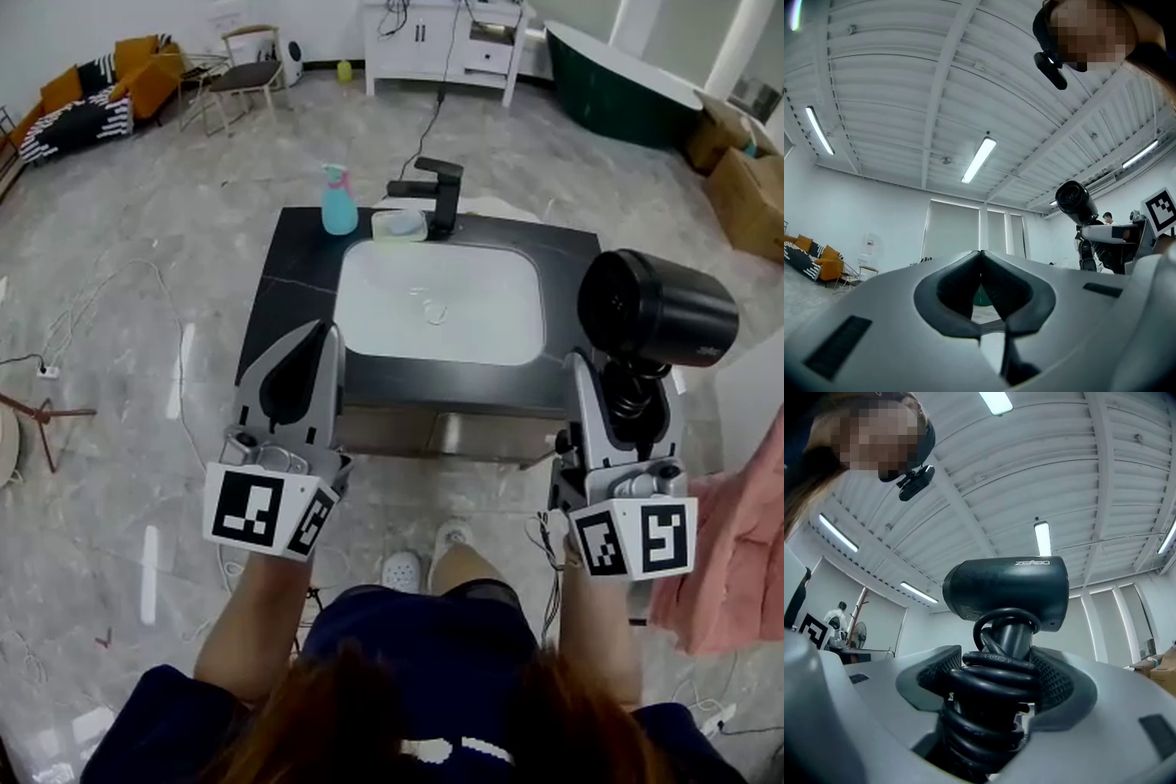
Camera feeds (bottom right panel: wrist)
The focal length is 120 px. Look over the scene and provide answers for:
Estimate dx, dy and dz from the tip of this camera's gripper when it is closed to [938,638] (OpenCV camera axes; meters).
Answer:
(-1.899, 2.216, 4.852)

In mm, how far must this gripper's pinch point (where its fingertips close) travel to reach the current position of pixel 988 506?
2154

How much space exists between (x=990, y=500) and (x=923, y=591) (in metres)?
3.962

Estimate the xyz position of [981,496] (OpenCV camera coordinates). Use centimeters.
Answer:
(-1.3, -146.6, 158.0)

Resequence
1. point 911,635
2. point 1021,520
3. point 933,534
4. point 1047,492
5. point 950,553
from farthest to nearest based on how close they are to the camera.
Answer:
point 911,635 > point 950,553 > point 933,534 > point 1021,520 > point 1047,492

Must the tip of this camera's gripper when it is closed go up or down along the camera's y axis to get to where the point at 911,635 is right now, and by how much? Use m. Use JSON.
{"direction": "down", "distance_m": 2.148}

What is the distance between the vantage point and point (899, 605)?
4.897 m

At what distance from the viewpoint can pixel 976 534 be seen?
192.4cm

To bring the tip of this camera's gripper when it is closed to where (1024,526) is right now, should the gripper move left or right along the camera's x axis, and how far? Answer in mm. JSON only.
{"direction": "right", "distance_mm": 821}

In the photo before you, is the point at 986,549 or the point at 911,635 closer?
the point at 986,549

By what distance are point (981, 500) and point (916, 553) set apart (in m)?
2.051

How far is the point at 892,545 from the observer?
8.368ft

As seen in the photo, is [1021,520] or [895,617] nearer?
[1021,520]

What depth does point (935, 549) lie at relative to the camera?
103.24 inches

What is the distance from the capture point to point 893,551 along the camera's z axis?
107.32 inches

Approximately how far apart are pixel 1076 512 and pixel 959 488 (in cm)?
211.2

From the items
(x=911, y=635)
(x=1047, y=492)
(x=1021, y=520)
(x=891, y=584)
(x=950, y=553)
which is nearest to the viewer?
(x=1047, y=492)

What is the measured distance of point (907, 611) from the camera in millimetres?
5029

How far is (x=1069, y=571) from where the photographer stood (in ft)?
9.245

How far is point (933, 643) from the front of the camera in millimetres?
4955

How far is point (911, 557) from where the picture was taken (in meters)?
2.892

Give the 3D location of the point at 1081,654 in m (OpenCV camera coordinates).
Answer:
(2.812, 1.887, 2.248)

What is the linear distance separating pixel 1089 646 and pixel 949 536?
4635 mm

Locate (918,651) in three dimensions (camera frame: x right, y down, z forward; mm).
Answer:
(-2960, 2950, 4817)

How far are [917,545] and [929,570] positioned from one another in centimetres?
89.8

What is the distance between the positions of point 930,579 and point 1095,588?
5.605m
